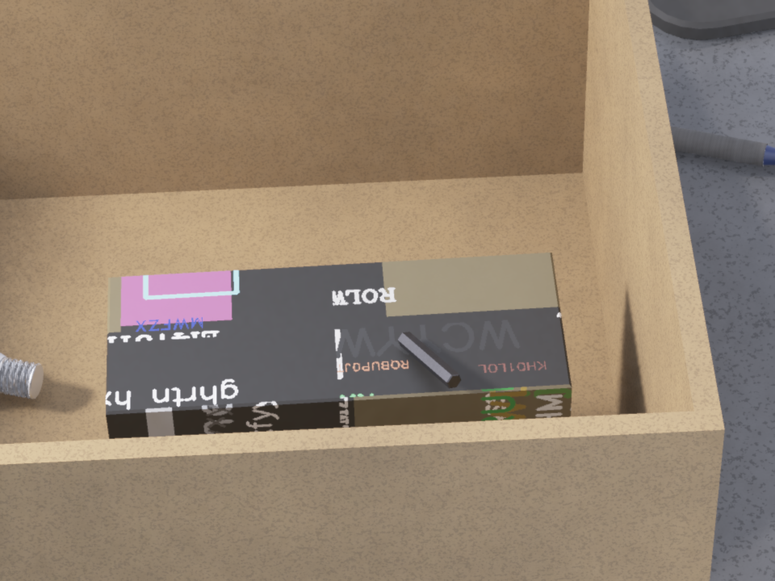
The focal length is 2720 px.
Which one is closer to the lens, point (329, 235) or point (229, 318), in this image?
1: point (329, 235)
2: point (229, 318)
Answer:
2
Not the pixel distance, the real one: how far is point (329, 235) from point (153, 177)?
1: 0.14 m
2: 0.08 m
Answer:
2
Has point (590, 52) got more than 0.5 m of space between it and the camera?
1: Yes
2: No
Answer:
1
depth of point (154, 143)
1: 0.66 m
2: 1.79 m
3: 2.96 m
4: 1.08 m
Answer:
4
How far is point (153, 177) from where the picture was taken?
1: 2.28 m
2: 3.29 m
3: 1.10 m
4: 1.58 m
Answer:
3
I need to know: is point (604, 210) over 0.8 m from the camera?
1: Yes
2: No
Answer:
1
